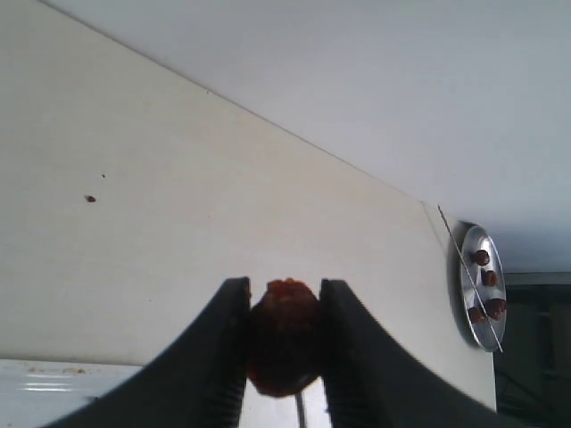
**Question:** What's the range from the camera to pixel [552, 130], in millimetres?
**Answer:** 404 millimetres.

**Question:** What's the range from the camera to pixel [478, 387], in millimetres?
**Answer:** 688 millimetres.

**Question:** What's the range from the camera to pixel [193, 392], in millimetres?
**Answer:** 67 millimetres.

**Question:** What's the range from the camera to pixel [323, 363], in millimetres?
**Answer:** 106 millimetres.

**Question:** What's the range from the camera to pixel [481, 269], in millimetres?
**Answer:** 756 millimetres.

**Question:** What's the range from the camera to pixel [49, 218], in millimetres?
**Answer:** 255 millimetres.

